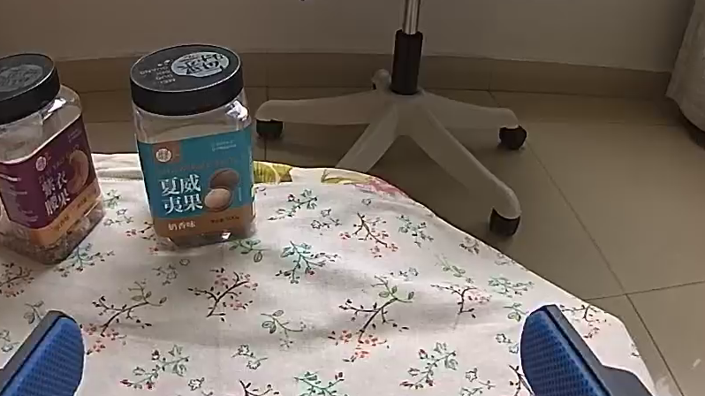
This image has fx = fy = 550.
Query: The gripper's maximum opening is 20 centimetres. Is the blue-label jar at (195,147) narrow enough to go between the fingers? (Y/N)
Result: Y
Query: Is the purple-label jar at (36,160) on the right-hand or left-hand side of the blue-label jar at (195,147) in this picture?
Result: left
